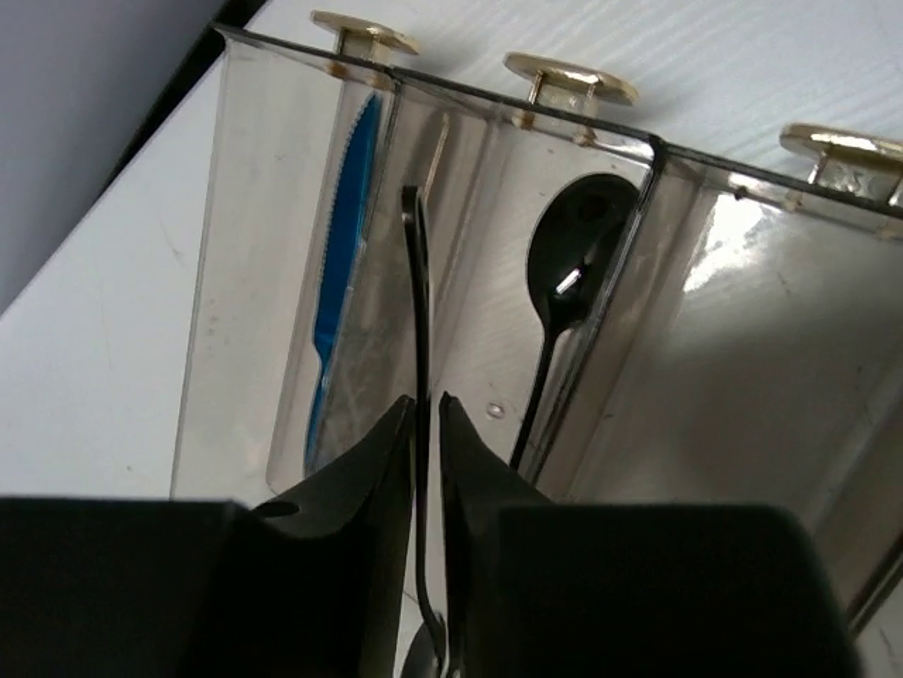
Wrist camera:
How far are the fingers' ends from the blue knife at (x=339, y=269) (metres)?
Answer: 0.127 m.
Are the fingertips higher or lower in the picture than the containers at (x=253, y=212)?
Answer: Lower.
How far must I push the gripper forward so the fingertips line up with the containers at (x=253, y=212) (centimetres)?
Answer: 11.6 cm.
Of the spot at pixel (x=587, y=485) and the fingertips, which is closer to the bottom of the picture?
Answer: The spot at pixel (x=587, y=485).
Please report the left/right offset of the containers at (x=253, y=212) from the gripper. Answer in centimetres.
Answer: Left by 8.2 cm.
